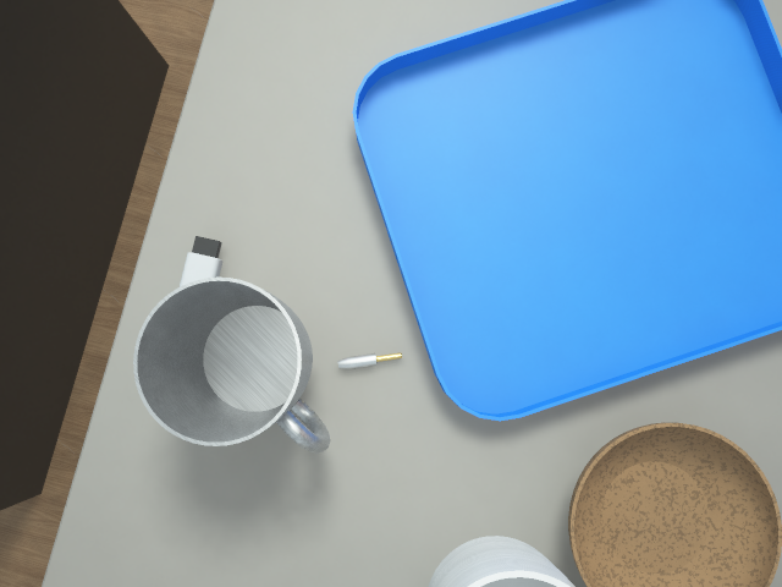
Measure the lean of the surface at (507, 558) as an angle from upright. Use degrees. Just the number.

2

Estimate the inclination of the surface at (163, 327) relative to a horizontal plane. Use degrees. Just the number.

89

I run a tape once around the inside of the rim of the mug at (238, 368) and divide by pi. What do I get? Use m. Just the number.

0.085

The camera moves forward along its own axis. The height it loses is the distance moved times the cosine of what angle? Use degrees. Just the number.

5

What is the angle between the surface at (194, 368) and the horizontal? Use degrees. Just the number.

82

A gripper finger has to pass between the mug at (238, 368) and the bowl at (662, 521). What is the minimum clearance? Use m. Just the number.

0.157

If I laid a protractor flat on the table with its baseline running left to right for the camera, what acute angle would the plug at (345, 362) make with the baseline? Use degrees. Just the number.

8

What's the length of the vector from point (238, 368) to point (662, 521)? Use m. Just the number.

0.304

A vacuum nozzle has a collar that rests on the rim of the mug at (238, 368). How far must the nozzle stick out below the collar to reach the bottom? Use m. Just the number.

0.099

